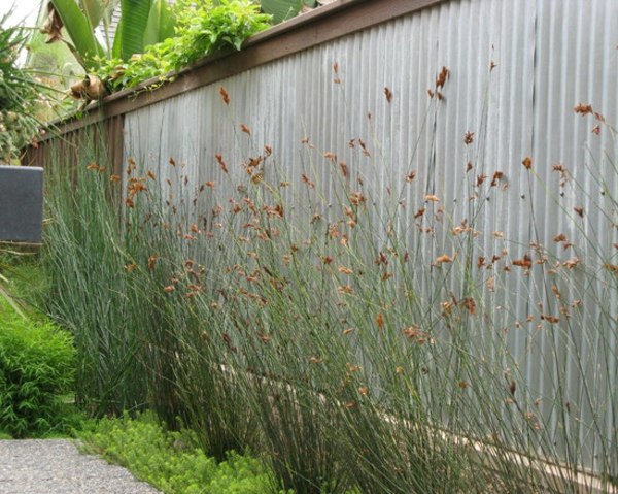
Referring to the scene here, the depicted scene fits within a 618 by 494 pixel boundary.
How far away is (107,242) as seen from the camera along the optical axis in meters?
5.62

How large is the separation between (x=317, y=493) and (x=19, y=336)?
2443 millimetres

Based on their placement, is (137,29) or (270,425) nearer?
(270,425)

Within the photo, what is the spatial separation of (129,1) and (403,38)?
6872 millimetres

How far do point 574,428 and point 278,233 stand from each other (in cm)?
119

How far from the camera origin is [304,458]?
3.77 metres

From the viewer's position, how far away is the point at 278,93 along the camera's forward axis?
18.4 feet

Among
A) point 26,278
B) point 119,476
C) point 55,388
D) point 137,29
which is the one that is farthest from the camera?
point 137,29

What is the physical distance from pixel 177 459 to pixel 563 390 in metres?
1.78

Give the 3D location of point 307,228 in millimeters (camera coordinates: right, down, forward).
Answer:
(-7, -83, 4895)

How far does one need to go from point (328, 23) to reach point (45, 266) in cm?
270

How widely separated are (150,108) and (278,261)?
10.3ft

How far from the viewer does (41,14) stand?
43.8 feet

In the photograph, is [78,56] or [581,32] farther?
[78,56]

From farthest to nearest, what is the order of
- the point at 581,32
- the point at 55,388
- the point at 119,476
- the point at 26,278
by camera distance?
the point at 26,278, the point at 55,388, the point at 119,476, the point at 581,32

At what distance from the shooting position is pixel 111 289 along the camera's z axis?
211 inches

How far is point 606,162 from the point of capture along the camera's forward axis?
3.28 meters

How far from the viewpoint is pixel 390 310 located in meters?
3.12

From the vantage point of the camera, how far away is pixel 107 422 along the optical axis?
17.3 feet

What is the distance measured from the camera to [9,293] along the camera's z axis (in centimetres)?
668

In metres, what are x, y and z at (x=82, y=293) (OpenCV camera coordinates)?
(-1.21, 0.25, 5.83)

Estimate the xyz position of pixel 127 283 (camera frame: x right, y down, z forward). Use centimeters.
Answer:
(-87, 17, 524)

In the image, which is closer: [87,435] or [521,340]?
[521,340]
